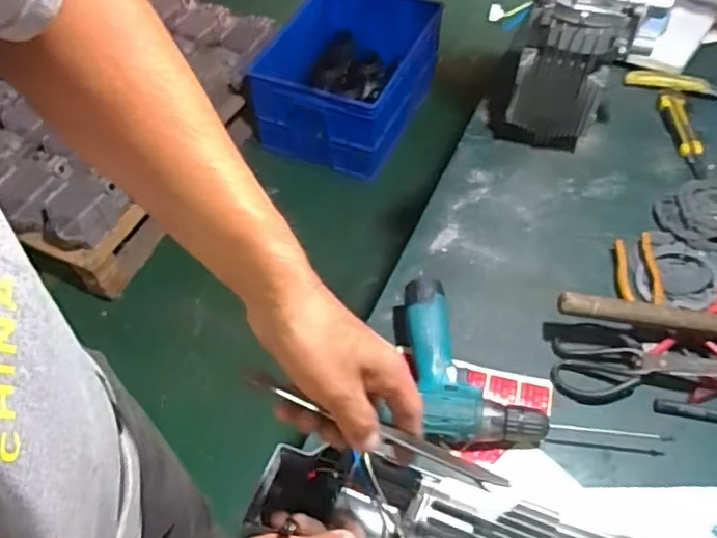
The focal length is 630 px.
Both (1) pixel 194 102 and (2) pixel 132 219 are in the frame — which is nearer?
(1) pixel 194 102

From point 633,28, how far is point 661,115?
22.4 cm

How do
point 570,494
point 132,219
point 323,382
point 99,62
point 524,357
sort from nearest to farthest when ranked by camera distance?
point 99,62 → point 323,382 → point 570,494 → point 524,357 → point 132,219

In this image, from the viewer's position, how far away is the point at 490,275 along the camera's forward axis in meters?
0.870

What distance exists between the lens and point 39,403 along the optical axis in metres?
0.248

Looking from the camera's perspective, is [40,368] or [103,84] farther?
[103,84]

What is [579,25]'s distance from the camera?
2.817 feet

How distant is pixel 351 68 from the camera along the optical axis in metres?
2.176

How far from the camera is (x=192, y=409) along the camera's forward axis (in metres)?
1.552

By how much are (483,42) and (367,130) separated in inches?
34.95

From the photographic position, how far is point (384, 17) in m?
2.128

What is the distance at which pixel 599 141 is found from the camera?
40.67 inches

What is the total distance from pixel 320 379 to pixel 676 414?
1.763 feet

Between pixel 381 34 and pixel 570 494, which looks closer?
pixel 570 494

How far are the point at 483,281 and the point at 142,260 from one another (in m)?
1.256

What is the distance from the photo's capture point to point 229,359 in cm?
164.5

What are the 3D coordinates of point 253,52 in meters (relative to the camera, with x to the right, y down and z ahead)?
(-0.347, -0.693, 2.110)

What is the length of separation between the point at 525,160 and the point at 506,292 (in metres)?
0.260

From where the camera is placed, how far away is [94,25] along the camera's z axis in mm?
328

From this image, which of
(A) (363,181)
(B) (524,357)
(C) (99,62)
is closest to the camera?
(C) (99,62)

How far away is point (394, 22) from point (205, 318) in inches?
44.59

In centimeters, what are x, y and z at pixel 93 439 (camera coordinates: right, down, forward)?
(-13.7, 8.9, 31.2)

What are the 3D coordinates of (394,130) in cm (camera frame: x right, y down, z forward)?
(10.5, -41.3, 197.3)
